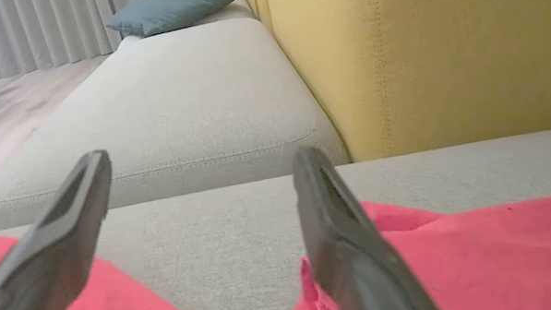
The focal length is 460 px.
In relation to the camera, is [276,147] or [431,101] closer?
[431,101]

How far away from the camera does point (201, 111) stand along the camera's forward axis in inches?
27.39

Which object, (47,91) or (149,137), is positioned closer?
(149,137)

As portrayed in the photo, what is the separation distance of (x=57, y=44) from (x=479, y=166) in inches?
150.90

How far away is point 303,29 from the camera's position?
86.3 centimetres

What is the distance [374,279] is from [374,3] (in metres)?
0.48

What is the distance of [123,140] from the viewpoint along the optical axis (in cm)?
65.2

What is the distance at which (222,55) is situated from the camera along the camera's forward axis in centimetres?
101.9

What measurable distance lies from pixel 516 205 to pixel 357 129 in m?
0.35

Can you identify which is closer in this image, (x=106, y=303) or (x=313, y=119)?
(x=106, y=303)

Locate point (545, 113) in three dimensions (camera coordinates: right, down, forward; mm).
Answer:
(298, -48, 560)

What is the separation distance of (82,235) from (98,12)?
3.86m

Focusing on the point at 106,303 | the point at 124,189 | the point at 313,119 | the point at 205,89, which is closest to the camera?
the point at 106,303

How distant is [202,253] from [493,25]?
0.39 metres

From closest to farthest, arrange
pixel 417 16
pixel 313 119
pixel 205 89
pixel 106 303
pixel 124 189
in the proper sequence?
pixel 106 303, pixel 417 16, pixel 124 189, pixel 313 119, pixel 205 89

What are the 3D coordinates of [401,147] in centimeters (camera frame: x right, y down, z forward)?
(14.7, -1.1, 57.6)

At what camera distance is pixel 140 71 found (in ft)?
3.30

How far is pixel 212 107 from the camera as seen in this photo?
70.4 cm

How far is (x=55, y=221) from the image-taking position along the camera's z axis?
3.17 inches

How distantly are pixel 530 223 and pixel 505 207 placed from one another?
0.053 feet

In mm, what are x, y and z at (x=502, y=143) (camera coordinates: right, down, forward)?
(211, -12, 469)

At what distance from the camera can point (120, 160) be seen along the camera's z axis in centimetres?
62.0

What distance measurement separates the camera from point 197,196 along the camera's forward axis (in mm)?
449
